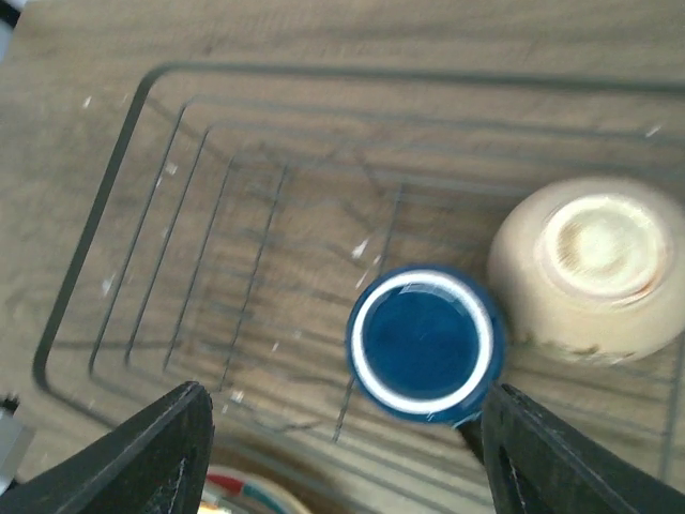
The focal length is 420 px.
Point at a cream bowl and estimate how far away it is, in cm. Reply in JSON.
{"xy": [585, 261], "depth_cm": 20.9}
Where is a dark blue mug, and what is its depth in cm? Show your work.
Pixel: (424, 327)
Endpoints: (347, 335), (505, 351)
Size in pixels = sqrt((505 - 347)**2 + (351 - 335)**2) = 159 px
Real size ~ 8.0 cm
Distance = focal length * real size / size in pixels = 420 * 8.0 / 159 = 21.1 cm
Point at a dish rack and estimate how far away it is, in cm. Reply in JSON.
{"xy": [262, 190], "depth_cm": 39.4}
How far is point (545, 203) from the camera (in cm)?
22.6
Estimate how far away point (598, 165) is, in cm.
30.0
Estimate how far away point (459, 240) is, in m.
0.321
